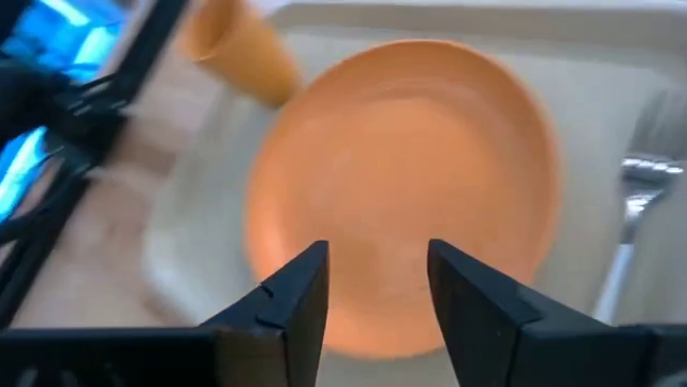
Left or right of the claw is the fork seen at (642, 176)?
A) right B) left
Answer:
A
How far forward, along the gripper's axis, is the fork seen at (642, 176) from the tips of the jaws?
A) 47 millimetres B) 73 millimetres C) 114 millimetres
Answer:
C
